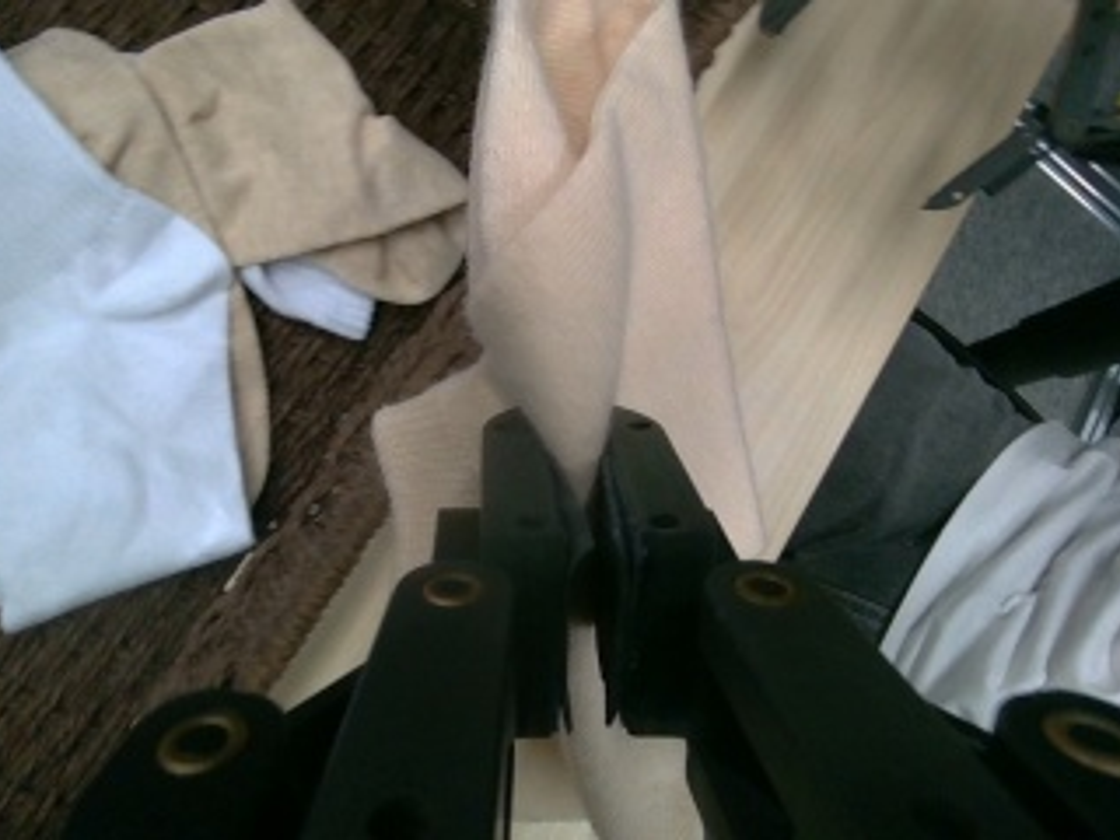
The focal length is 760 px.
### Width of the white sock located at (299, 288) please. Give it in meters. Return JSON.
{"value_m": 0.020}

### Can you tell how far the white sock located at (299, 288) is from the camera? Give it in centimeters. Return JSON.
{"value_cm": 26.6}

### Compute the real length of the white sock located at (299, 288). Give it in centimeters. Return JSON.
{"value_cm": 4.4}

